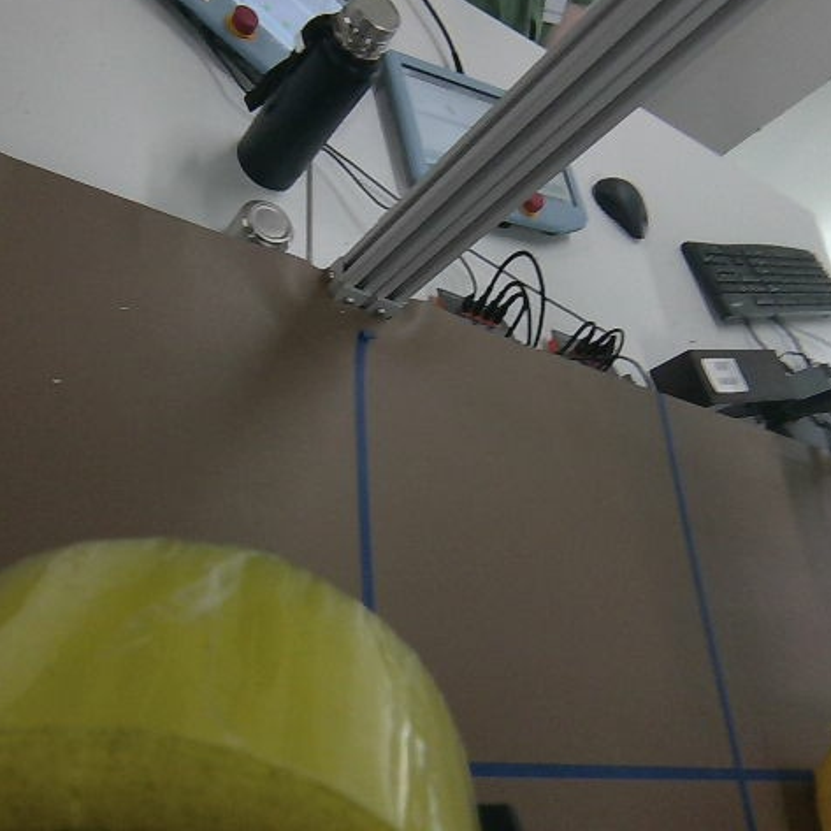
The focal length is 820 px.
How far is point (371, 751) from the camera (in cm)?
9.9
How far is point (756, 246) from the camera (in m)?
1.445
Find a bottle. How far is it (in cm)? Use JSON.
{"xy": [315, 88], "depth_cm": 75.7}
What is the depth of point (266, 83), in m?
0.786
